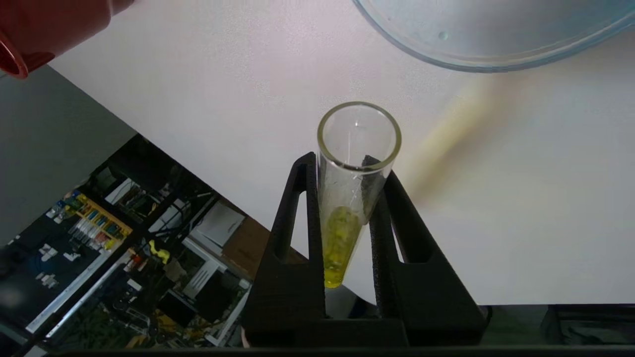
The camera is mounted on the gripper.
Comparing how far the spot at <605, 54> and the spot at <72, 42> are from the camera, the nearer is the spot at <605, 54>.
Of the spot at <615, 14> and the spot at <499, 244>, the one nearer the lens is the spot at <615, 14>.
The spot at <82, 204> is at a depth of 1.908m.
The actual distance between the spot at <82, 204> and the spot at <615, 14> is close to 2.357m.
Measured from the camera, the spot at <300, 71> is 0.200m away.
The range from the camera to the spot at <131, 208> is 2.461m.
